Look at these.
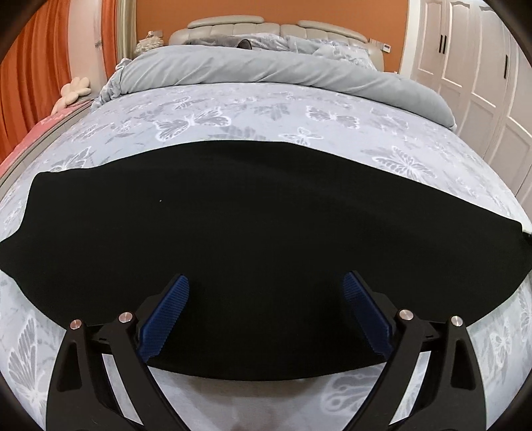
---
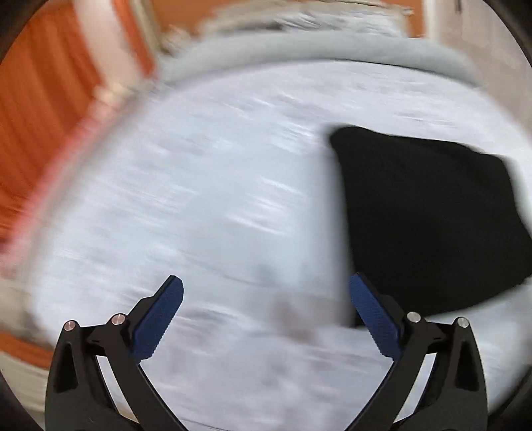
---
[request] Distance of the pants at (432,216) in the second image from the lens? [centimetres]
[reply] 17.5 cm
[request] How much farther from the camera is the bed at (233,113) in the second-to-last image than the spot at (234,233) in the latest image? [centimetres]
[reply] 14.3 cm
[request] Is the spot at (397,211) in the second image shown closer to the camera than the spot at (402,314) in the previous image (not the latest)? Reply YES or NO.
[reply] NO
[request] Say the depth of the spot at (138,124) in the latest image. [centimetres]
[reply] 57.8 cm
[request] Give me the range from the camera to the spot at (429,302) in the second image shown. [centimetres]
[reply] 12.8 cm
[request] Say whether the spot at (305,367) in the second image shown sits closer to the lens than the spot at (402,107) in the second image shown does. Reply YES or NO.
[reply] YES
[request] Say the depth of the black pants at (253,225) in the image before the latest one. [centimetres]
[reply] 14.9 cm
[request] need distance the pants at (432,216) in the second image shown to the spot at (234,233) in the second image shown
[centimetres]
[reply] 23.1 cm
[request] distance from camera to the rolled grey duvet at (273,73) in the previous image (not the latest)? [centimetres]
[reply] 64.1 cm
